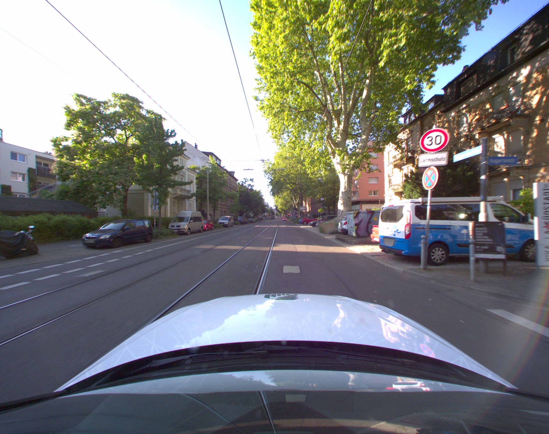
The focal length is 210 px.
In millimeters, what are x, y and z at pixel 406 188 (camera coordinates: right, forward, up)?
(12911, 20684, 2760)

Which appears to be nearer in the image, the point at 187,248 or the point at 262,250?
the point at 262,250

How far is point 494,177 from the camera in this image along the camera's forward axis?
16630 mm

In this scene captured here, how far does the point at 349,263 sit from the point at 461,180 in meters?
16.1

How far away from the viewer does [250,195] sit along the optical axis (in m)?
62.4

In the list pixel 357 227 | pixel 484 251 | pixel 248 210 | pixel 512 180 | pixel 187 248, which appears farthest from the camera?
pixel 248 210

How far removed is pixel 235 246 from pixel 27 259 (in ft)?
27.5

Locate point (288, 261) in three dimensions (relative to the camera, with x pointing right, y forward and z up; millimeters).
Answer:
(347, 7097, -1568)

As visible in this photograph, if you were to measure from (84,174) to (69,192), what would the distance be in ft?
10.8

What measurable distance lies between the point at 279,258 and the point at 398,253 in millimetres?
3991

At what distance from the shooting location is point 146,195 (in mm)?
24670

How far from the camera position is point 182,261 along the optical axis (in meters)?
7.44

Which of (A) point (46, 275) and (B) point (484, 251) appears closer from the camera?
(B) point (484, 251)

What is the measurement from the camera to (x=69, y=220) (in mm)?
13820

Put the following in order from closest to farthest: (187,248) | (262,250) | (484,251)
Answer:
(484,251)
(262,250)
(187,248)

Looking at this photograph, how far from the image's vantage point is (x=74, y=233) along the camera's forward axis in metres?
14.2

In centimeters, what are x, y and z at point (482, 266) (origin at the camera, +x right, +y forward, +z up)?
(569, 572, -140)

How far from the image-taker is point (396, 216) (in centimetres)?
692

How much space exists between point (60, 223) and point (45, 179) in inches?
1333

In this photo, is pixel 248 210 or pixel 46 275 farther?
pixel 248 210

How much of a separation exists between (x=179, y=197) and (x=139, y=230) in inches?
749

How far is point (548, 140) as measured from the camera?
1325cm

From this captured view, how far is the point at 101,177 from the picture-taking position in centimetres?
1644
